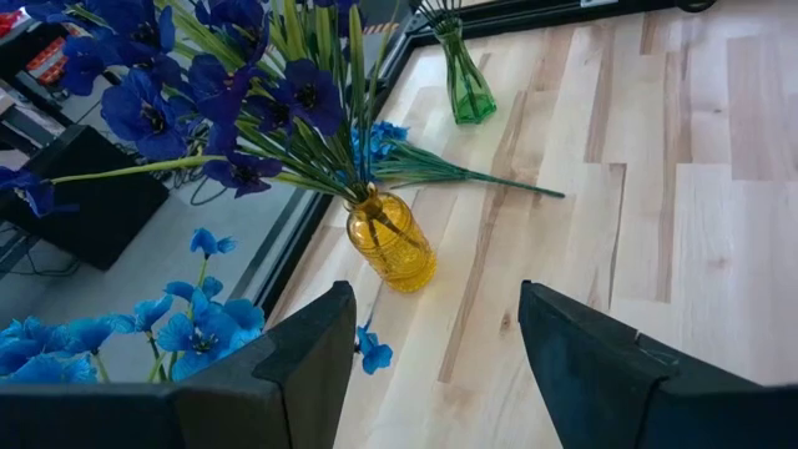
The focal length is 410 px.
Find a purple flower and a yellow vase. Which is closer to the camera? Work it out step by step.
Purple flower: at (308, 85), depth ≈ 19.1 cm
Yellow vase: at (389, 241), depth ≈ 37.8 cm
Compare the depths: 19.1 < 37.8
Closer to the camera: purple flower
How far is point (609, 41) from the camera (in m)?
0.539
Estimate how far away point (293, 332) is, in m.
0.074
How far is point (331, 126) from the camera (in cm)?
20.0
